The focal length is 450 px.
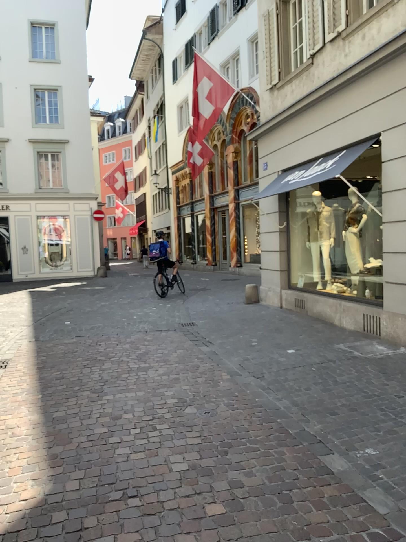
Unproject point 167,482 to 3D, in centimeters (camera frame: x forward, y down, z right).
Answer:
(287, 135, -23)

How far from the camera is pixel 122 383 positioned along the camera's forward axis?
491 centimetres

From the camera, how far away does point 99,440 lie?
11.5ft

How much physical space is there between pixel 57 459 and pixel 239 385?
6.87 feet

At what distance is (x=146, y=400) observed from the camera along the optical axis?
4359 mm

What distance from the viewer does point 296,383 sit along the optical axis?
15.5 ft

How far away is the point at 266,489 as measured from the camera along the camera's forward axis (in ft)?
9.19

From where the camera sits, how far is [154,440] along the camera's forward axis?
11.4 ft

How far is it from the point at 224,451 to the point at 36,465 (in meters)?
1.33

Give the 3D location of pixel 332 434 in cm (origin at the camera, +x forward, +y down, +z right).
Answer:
(356, 129, 101)

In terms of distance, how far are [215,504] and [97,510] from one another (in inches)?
27.0

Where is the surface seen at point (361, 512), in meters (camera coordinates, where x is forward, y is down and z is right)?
(2.57, 1.38, 0.90)

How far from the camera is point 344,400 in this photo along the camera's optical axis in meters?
4.23

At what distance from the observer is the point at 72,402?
438cm

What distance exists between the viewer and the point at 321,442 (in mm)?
3426
